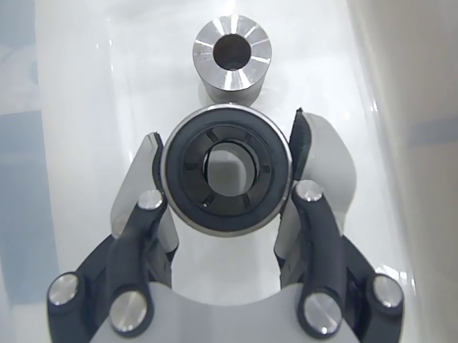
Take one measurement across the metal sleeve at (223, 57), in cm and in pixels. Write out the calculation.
Physical size ≈ 3.7 cm
Edges: (192, 54), (270, 62)
Size in pixels = √((270 − 192)² + (62 − 54)²) = 78 px
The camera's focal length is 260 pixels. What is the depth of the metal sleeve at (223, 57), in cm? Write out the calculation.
Distance = focal length × physical size ÷ size in pixels = 260 × 3.7 ÷ 78 = 12.3 cm
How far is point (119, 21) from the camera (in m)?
0.175
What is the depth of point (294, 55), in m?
0.171
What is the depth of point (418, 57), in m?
0.127
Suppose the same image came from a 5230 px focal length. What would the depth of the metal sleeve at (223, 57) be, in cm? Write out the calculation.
Distance = focal length × physical size ÷ size in pixels = 5230 × 3.7 ÷ 78 = 248.1 cm
